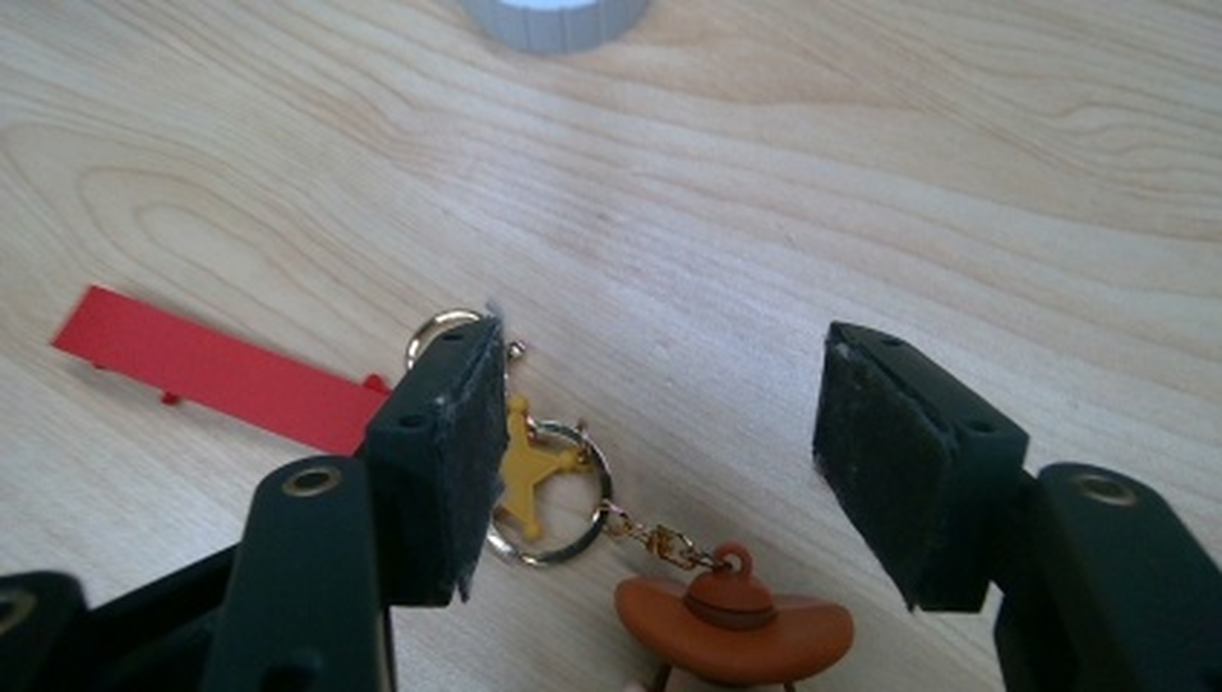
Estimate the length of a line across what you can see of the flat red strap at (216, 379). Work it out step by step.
Real span ≈ 1.6 cm
Edges: (208, 406), (231, 335)
Span in the image = sqrt((231 - 208)^2 + (406 - 335)^2) = 75 px
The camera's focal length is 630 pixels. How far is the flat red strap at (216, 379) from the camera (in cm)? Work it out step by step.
Distance = focal length * real span / span in the image = 630 * 1.6 / 75 = 13.4 cm
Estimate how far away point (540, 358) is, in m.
0.148
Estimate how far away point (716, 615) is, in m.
0.105
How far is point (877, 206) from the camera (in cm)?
16.0
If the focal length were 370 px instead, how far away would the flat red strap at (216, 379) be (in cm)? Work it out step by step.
Distance = focal length * real span / span in the image = 370 * 1.6 / 75 = 7.9 cm
